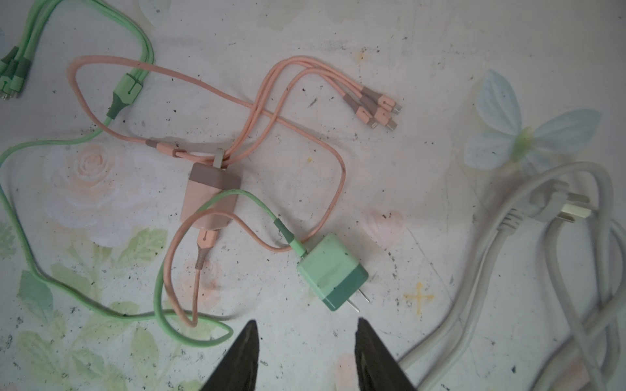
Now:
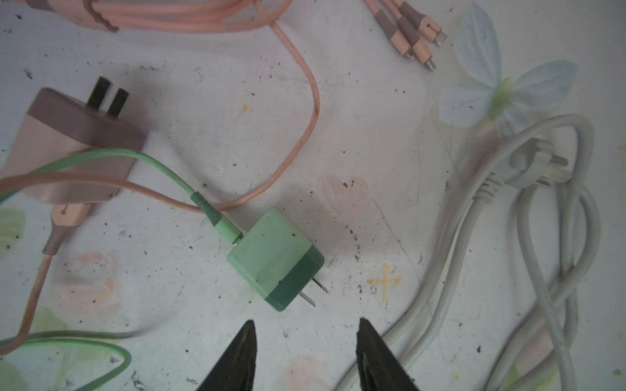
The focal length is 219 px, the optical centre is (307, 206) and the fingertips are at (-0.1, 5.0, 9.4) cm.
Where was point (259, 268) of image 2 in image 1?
[320, 276]
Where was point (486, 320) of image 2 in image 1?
[520, 342]
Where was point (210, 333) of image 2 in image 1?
[278, 327]
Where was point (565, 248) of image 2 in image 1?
[601, 278]
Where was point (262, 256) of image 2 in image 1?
[323, 267]
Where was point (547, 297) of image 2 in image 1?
[580, 329]
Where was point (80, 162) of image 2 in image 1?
[216, 201]
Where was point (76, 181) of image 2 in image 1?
[215, 213]
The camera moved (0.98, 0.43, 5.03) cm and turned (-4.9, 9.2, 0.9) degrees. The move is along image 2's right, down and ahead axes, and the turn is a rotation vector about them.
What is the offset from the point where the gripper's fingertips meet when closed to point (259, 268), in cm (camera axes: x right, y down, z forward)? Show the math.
Same point in image 1: (320, 276)
Lens distortion: small
Without the rotation = (320, 276) rotated by (4.9, -9.2, -0.9) degrees = (286, 256)
Disparity in x = 286 − 259 = 27 px
Pixels from centre = 286 − 307 = -21 px
Depth = (focal length × move right − pixels from centre × move ahead) ÷ disparity = (219 × 0.98 − (-21) × 5.03) ÷ 27 = (214.62 − (-105.63)) ÷ 27 = 320.25 ÷ 27 = 11.9 cm
Right of the camera ≈ -2.6 cm
Down from the camera ≈ 3.1 cm
From the fingertips = (right, down, depth) − fingertips = (-2.6, 3.1, 11.9) − (-0.1, 5.0, 9.4) = (-2.5, -1.9, 2.5) cm
Between the fingers? no
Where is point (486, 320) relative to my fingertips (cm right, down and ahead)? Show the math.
Same point in image 1: (520, 342)
Lens distortion: small
Without the rotation = (520, 342) rotated by (4.9, -9.2, -0.9) degrees = (455, 300)
Disparity in x = 455 − 486 = -31 px
Pixels from centre = 455 − 307 = 148 px
Depth = (focal length × move right − pixels from centre × move ahead) ÷ disparity = (219 × 0.98 − 148 × 5.03) ÷ (-31) = (214.62 − 744.44) ÷ (-31) = -529.82 ÷ (-31) = 17.1 cm
Right of the camera ≈ 14.1 cm
Down from the camera ≈ 8.3 cm
From the fingertips = (right, down, depth) − fingertips = (14.1, 8.3, 17.1) − (-0.1, 5.0, 9.4) = (14.2, 3.3, 7.7) cm
Between the fingers? no
